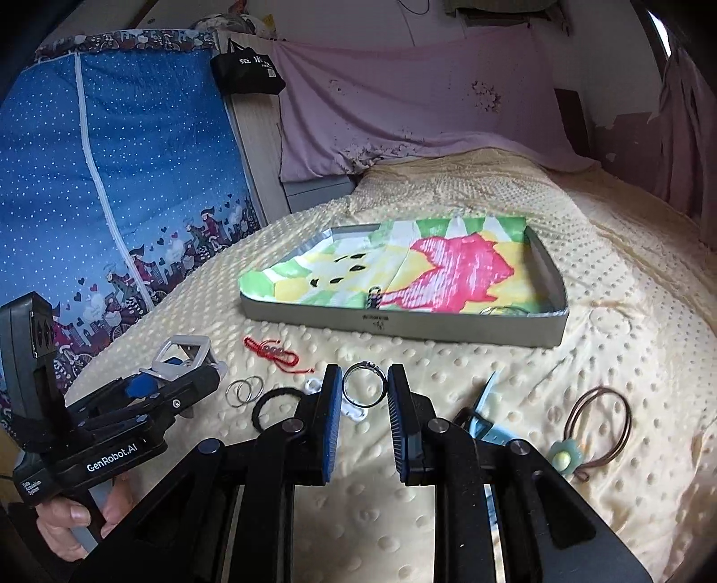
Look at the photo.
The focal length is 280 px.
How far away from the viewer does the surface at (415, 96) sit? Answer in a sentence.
Seen from the camera, the surface at (415, 96) lies at a depth of 125.9 cm.

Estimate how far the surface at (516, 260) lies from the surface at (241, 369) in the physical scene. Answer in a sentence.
In the real scene, the surface at (241, 369) and the surface at (516, 260) are separated by 35.3 cm, point to point.

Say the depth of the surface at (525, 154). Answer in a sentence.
From the lens, the surface at (525, 154) is about 97.1 cm away.

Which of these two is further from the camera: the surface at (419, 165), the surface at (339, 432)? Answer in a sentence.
Between the surface at (419, 165) and the surface at (339, 432), the object deeper in the scene is the surface at (419, 165).

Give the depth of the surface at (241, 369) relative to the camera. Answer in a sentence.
The surface at (241, 369) has a depth from the camera of 24.7 cm.

